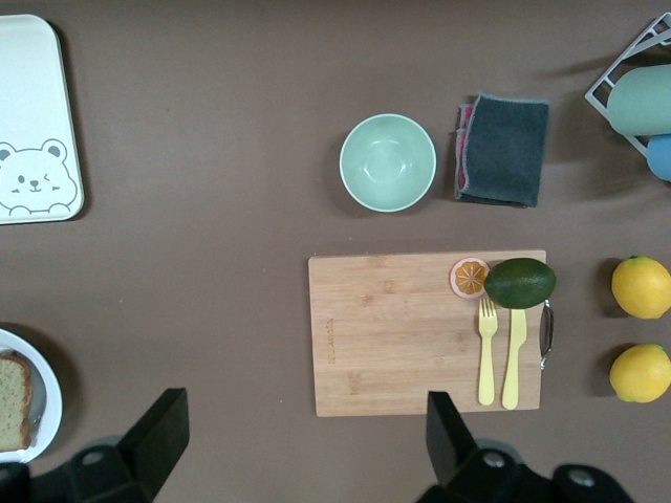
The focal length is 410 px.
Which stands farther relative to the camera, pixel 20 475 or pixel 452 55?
pixel 452 55

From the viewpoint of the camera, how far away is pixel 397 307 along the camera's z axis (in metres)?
0.57

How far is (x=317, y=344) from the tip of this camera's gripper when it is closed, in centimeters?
42.8

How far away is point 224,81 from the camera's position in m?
0.55

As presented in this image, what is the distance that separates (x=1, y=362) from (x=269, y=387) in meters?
0.37

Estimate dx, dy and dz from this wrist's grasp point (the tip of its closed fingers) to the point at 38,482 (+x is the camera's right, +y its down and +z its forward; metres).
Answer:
(-0.067, -0.001, -0.060)

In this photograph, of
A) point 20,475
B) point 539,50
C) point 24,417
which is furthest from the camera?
point 24,417

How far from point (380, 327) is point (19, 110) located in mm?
583

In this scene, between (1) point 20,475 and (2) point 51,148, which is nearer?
(1) point 20,475

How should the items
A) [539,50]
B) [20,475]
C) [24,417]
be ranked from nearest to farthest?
[20,475] < [539,50] < [24,417]

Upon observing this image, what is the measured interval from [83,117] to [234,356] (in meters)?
0.40

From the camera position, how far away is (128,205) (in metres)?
0.57

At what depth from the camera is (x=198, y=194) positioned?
57.0 cm

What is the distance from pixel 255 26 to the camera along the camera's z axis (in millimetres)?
538

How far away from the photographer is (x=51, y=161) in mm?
562

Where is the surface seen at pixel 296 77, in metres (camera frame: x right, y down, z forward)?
(-0.057, -0.238, 0.546)

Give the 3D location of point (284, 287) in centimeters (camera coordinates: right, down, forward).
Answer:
(-7.7, 5.0, 58.6)

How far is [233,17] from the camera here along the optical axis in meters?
0.54

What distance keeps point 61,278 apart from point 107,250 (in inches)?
3.27

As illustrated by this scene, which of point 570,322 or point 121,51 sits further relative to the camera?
point 570,322

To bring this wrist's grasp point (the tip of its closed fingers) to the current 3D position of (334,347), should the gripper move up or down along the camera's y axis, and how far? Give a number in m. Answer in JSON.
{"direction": "down", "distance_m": 0.076}

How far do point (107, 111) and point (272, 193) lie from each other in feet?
0.83

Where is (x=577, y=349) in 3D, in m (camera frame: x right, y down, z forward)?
(0.351, 0.142, 0.591)

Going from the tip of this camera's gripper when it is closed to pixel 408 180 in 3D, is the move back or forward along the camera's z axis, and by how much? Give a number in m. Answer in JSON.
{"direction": "forward", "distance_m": 0.375}

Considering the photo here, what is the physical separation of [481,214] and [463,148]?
3.79 inches

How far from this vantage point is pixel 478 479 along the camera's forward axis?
0.319ft

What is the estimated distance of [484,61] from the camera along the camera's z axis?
538 mm
